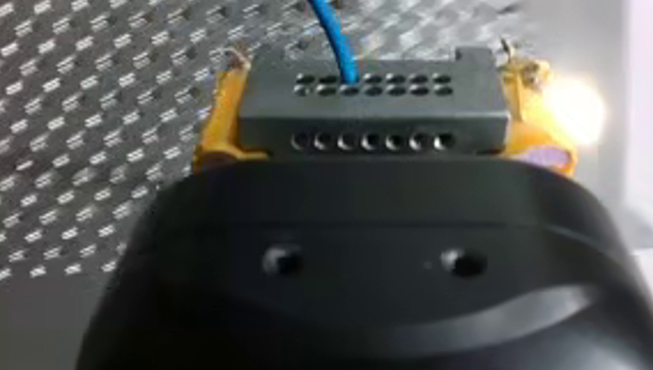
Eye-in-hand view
The spot at (221,37) lies at roughly 36.4cm from the camera.
Relative to the camera, the spot at (631,166) sits at a depth of 38.5cm.
Along the camera's viewing axis, the spot at (198,106) is 37.1cm out.
The camera depth at the spot at (605,157) is 37.0cm.
Looking through the camera, the spot at (10,164) is about 38.0cm away.
The estimated depth of the spot at (651,270) from the camera is 40.0cm.
